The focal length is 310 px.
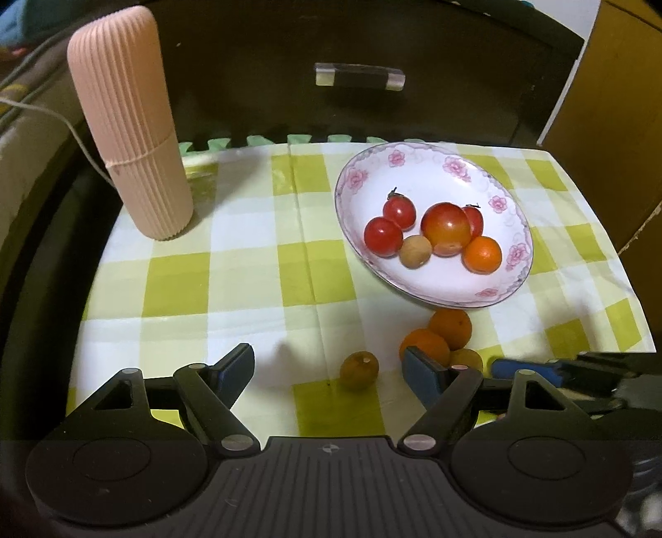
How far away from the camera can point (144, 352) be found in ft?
0.618

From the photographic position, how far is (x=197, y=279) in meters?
0.224

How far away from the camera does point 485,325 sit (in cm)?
22.6

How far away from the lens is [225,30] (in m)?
0.205

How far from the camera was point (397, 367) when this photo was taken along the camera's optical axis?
0.673ft

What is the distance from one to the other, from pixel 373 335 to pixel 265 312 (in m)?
0.079

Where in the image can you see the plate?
(435, 290)

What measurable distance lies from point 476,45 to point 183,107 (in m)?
0.319

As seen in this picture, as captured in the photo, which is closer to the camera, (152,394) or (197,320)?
(152,394)

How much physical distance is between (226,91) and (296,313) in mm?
237

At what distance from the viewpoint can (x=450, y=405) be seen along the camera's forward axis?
2.90 inches

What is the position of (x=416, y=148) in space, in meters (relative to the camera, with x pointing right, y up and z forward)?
(0.087, 0.132, 0.283)

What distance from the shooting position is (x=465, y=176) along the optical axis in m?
0.283

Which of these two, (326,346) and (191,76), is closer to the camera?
(326,346)

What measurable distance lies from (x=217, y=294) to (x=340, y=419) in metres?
0.125

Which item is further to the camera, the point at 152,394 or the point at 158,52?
the point at 158,52

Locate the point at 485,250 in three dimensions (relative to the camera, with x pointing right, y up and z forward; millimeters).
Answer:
(123, 23, 221)

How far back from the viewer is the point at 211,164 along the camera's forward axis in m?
0.288

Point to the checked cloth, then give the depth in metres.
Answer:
(248,269), 0.234 metres

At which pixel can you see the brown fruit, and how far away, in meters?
(359, 369), 0.183 meters
